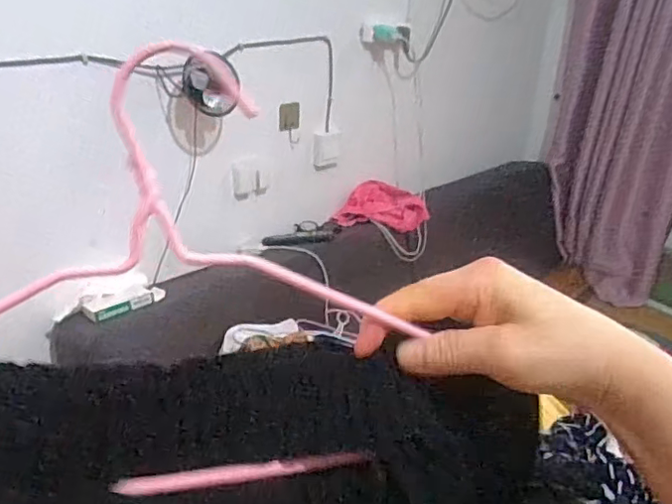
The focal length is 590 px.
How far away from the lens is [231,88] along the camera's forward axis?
1235 mm

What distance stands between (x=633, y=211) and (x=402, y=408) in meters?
1.385

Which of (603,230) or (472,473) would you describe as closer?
(472,473)

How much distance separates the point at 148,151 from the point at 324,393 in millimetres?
646

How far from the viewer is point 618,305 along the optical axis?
2.310m

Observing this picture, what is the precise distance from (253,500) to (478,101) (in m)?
1.657

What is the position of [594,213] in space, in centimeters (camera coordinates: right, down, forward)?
(97.5, -14.4, 222.9)

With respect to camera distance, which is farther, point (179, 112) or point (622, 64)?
point (622, 64)

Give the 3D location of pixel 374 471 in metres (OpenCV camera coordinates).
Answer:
(0.080, 0.455, 1.220)

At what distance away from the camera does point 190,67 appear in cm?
120.6

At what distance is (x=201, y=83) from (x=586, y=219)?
1612mm

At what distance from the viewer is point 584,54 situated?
2.204m

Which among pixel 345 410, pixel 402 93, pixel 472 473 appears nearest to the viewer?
pixel 472 473

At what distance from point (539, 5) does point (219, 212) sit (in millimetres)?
1524

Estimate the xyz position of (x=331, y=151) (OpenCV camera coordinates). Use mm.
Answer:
(-14, -286, 1676)

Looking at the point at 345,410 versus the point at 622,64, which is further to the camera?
the point at 622,64

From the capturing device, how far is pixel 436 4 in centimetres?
175.9

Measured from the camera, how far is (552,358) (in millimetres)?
289

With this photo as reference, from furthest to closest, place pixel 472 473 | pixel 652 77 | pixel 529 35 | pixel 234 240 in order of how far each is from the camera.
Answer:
pixel 529 35
pixel 652 77
pixel 234 240
pixel 472 473

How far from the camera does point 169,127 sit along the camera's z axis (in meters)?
1.278

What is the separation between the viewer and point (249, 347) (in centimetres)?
129.4

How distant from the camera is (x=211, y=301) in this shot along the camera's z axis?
135.1 centimetres

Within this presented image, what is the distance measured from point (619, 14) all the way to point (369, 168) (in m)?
1.071
